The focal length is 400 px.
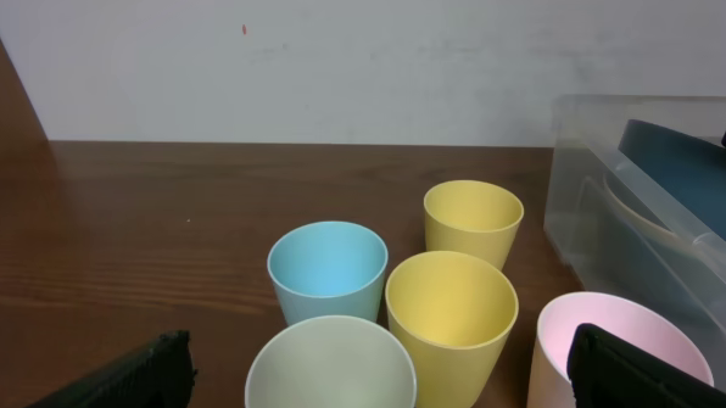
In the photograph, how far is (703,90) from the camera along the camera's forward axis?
53.3cm

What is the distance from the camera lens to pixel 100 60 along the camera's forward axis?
0.567 metres

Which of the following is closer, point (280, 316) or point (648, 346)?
point (648, 346)

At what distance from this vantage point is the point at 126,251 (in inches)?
15.62

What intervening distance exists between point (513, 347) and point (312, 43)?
1.458 ft

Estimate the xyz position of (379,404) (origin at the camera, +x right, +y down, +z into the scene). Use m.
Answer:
(0.009, 0.110, 0.215)

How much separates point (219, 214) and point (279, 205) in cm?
6.7

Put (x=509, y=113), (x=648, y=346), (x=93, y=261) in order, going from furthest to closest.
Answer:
(x=509, y=113), (x=93, y=261), (x=648, y=346)

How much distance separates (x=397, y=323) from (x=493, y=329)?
0.069m

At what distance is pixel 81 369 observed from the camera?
28.3cm

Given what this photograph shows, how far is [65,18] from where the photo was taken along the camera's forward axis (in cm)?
54.1

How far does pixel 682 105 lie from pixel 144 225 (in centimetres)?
55.4

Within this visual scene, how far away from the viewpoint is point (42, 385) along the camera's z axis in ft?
0.895

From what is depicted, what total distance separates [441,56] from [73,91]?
0.540m

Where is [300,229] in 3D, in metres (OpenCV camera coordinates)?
(-0.043, 0.018, 0.276)

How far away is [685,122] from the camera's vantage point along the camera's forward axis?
0.364m

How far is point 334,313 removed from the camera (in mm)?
229

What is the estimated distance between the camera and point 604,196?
287 millimetres

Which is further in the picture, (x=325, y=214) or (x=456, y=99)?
(x=456, y=99)

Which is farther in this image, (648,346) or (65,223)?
(65,223)

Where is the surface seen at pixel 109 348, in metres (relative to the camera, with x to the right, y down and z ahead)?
(-0.191, 0.109, 0.298)

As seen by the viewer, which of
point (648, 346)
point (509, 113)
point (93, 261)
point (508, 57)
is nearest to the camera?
point (648, 346)

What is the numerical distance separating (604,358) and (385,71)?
0.524 m
